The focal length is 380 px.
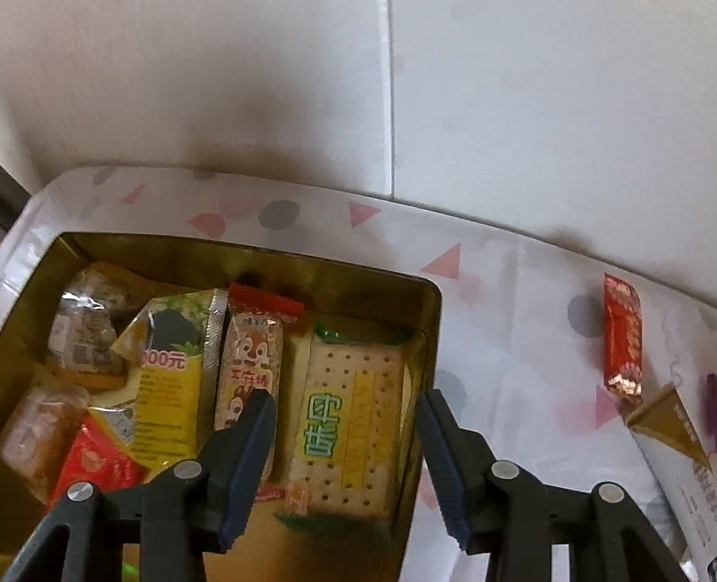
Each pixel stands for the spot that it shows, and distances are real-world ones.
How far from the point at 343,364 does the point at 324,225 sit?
0.110m

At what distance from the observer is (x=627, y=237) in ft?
0.706

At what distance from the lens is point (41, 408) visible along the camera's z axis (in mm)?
168

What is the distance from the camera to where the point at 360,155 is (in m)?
0.253

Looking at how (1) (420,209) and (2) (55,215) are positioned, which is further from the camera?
(2) (55,215)

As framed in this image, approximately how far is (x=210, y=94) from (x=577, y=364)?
0.309m

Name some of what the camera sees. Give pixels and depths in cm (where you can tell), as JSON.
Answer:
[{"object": "gold tray", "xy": [432, 311], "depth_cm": 16.3}, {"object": "gold triangular pack", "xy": [670, 417]}, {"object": "squirrel-print bar", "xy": [250, 366], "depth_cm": 17.7}, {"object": "yellow pack", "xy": [170, 396], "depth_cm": 16.8}, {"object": "green-and-yellow cracker pack", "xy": [347, 433], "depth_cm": 16.1}, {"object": "red stick pack", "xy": [624, 335], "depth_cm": 17.9}]

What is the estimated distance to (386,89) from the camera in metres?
0.202

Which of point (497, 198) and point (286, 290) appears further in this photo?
point (497, 198)

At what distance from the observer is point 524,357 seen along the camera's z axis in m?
0.193

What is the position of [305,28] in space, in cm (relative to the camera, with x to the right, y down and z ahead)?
(-3.0, -15.5, 17.9)

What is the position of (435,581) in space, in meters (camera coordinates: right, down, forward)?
(0.038, 0.137, 0.135)

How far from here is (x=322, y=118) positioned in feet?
0.773

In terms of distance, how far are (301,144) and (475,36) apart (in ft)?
0.490

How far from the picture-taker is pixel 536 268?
0.734 feet

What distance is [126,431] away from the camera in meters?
0.153

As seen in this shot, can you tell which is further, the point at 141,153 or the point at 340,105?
the point at 141,153

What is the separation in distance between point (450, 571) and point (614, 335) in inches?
6.21
